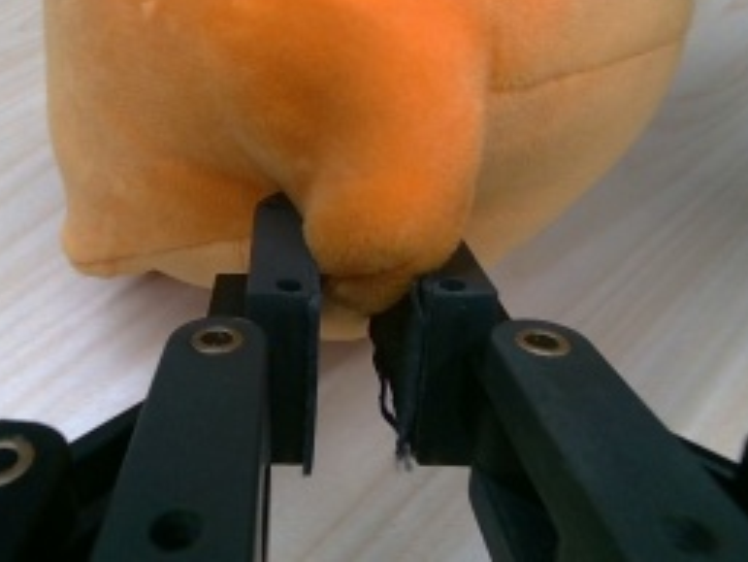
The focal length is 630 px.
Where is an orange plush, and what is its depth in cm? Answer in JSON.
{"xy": [365, 36], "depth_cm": 7.0}
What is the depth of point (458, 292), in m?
0.074
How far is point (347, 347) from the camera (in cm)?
15.6
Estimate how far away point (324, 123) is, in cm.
7.6
